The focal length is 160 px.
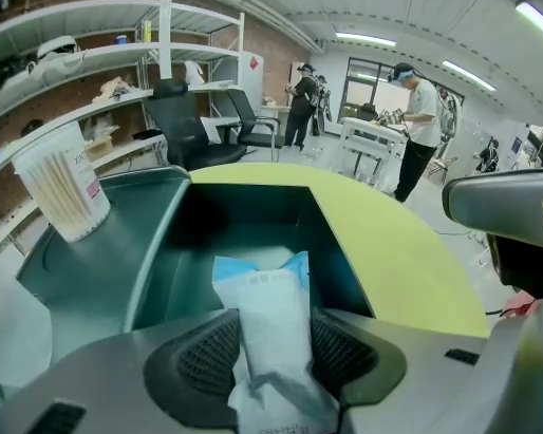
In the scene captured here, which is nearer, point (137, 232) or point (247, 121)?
point (137, 232)

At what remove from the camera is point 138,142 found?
3.993 ft

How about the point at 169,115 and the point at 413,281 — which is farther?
the point at 169,115

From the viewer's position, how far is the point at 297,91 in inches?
95.47

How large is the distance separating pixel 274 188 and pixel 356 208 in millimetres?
183

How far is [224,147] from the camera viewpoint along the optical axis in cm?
146.5

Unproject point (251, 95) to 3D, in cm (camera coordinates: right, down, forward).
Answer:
(-31.0, -188.7, 220.6)

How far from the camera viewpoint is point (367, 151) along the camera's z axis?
1.590 m

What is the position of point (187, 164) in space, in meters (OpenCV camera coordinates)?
(-0.667, -0.428, 1.193)

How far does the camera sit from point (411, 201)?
6.509 ft

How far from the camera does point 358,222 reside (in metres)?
0.248

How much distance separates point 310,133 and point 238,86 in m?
3.295

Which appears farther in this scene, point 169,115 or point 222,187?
point 169,115

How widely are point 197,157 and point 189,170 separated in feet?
0.390

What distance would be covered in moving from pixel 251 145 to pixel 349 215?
175.3 centimetres

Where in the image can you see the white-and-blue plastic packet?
(269, 300)

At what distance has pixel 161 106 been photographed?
3.576 ft

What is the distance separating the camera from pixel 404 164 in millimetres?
1511
